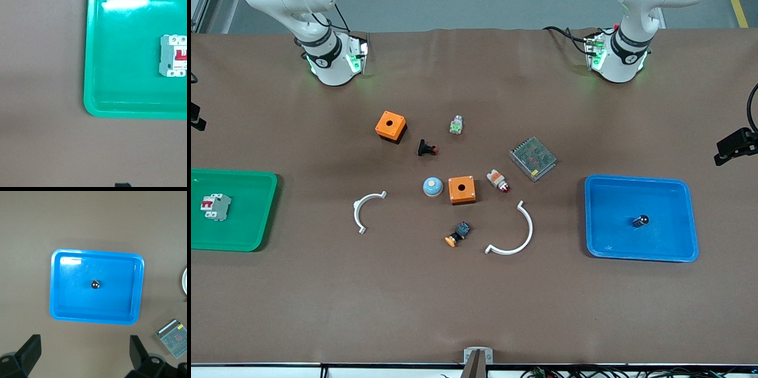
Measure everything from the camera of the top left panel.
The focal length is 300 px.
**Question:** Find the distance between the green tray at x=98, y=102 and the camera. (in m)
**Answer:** About 0.623 metres.

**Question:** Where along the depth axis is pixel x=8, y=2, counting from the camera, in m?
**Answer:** About 0.561 metres.

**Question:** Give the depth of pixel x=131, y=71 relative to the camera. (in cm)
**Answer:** About 62.8 centimetres.

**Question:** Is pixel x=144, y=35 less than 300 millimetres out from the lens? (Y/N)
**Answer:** N.

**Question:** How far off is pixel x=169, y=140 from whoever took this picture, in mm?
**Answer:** About 672 millimetres.

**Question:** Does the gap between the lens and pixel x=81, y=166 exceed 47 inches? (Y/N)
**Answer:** N.

